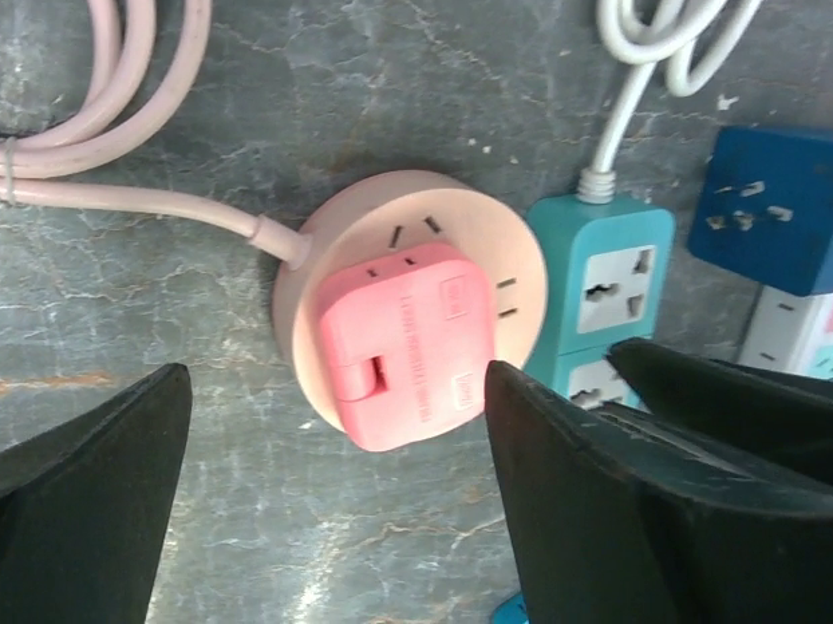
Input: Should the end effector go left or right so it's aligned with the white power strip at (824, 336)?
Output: right
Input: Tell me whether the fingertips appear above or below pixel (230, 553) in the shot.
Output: above
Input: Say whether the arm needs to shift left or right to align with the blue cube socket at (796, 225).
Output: right
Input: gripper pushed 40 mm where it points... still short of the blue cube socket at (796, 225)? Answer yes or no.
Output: yes
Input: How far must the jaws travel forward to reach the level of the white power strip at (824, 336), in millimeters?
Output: 89 mm
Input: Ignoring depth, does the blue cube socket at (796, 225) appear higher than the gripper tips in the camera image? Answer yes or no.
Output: yes
